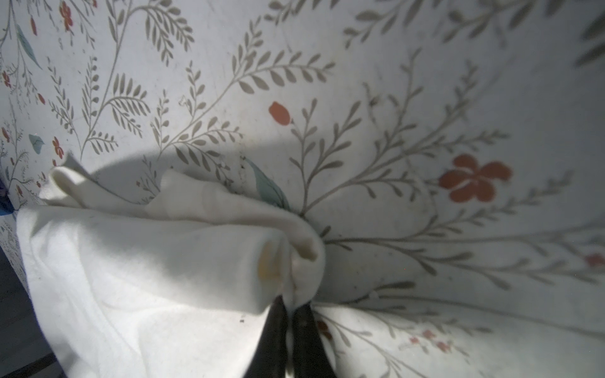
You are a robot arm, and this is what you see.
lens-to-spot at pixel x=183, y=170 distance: 0.115 m
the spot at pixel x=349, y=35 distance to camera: 0.064 m
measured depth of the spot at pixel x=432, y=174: 0.064 m
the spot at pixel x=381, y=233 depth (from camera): 0.076 m
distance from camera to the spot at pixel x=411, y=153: 0.065 m
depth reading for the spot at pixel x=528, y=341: 0.065 m
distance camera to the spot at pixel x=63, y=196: 0.194 m
